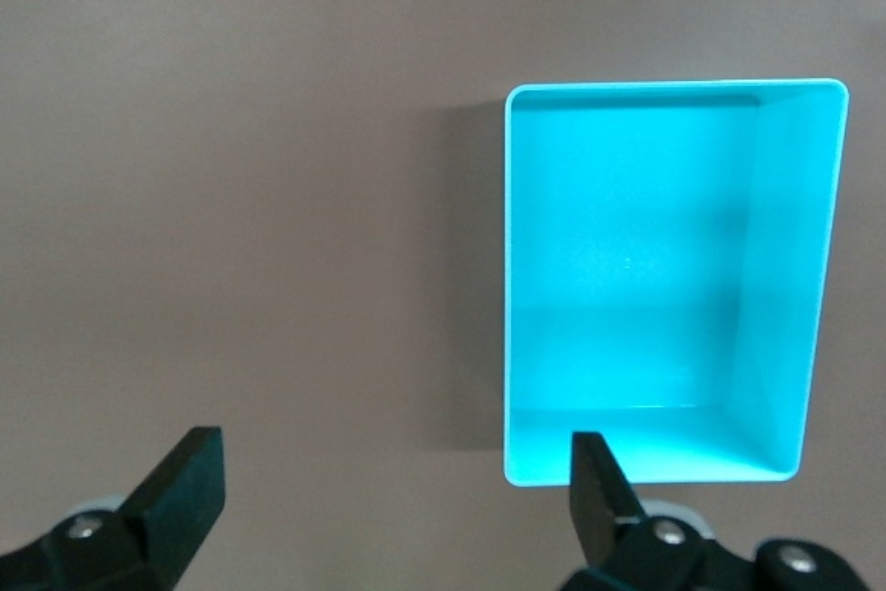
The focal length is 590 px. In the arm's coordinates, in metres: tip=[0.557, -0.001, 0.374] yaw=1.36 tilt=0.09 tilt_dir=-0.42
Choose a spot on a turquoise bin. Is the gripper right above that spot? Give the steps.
Turquoise bin: at (671, 207)
Where the gripper would land: (432, 207)
Offset right in the picture ≈ 0.213 m
Offset up in the picture ≈ -0.001 m
Picture right, in the arm's axes = (cos(yaw), sin(yaw)) = (cos(1.36), sin(1.36)) = (0.209, 0.978)
Picture up, in the arm's axes = (-sin(yaw), cos(yaw)) = (-0.978, 0.209)
Move = offset right × picture right + offset up × picture up = 0.213 × (0.209, 0.978) + (-0.001) × (-0.978, 0.209) = (0.045, 0.208) m
New position = tip + move = (0.557, -0.001) + (0.045, 0.208) = (0.602, 0.207) m
Length of the move = √(0.045² + 0.208²) = 0.213 m
Lined up (within 0.02 m)? 0.213 ≥ 0.02, so no
